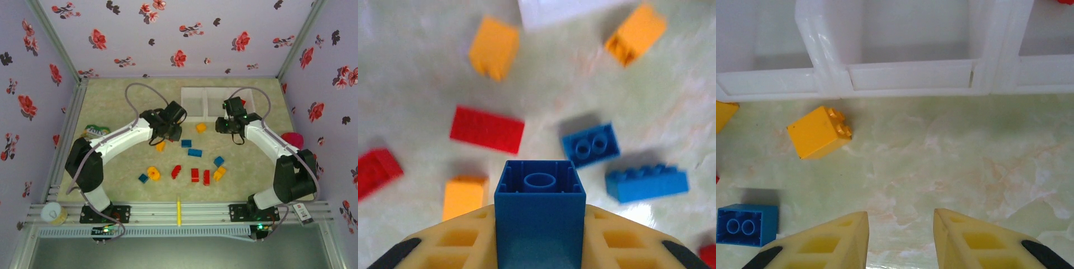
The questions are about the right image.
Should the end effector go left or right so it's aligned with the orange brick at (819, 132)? left
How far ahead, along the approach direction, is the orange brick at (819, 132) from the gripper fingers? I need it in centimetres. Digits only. 9.6
